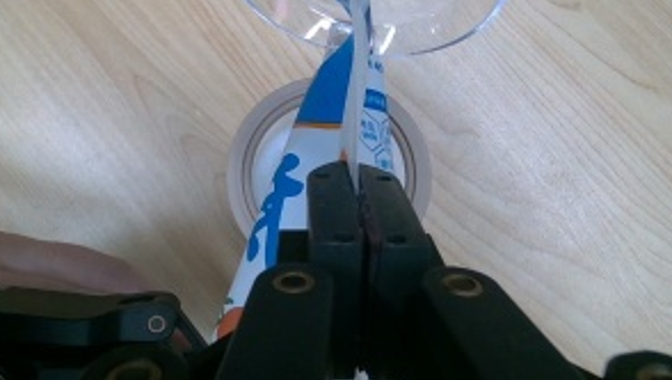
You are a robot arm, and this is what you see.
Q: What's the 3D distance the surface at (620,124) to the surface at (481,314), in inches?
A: Between the surface at (620,124) and the surface at (481,314), the distance is 10.7 inches.
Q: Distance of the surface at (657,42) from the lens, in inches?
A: Measured from the camera, the surface at (657,42) is 11.7 inches away.
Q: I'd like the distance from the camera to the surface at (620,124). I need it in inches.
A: From the look of it, the surface at (620,124) is 11.5 inches from the camera.
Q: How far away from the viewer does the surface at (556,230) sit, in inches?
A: Seen from the camera, the surface at (556,230) lies at a depth of 11.4 inches.
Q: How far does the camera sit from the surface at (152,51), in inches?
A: The z-distance from the camera to the surface at (152,51) is 11.1 inches.
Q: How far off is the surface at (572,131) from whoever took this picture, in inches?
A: Looking through the camera, the surface at (572,131) is about 11.5 inches away.
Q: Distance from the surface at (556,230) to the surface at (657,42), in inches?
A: The real-world distance between the surface at (657,42) and the surface at (556,230) is approximately 4.9 inches.
